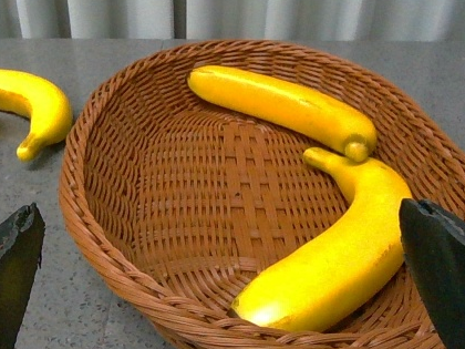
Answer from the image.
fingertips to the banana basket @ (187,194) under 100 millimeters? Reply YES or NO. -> NO
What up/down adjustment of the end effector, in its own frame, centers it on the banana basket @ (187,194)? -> 146 millimeters down
